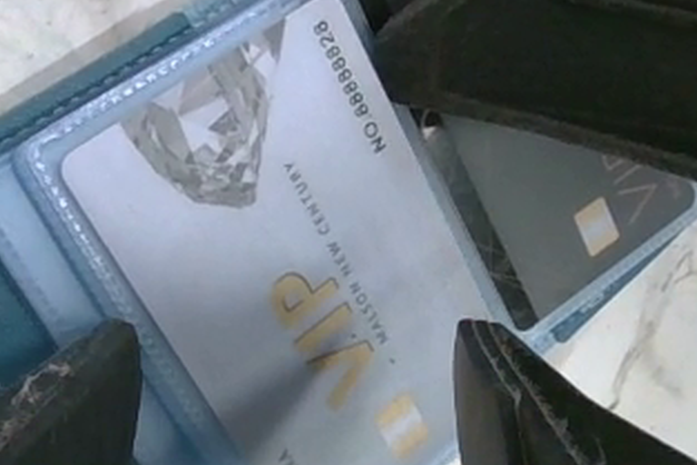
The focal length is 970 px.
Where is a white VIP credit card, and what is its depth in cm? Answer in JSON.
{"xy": [257, 196], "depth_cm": 16.6}
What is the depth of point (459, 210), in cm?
18.8
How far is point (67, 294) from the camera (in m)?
0.151
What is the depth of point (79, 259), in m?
0.151
